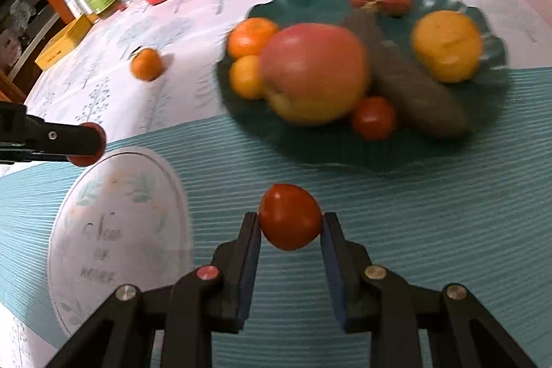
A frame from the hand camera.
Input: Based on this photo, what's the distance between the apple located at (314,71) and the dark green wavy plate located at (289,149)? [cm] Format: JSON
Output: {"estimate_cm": 4.6}
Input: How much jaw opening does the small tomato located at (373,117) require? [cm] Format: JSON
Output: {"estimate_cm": 2.6}
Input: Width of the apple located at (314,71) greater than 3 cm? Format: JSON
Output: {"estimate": true}
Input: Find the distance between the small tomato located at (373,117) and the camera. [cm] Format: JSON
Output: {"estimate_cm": 15.4}
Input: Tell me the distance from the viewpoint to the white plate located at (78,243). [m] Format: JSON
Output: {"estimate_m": 0.192}
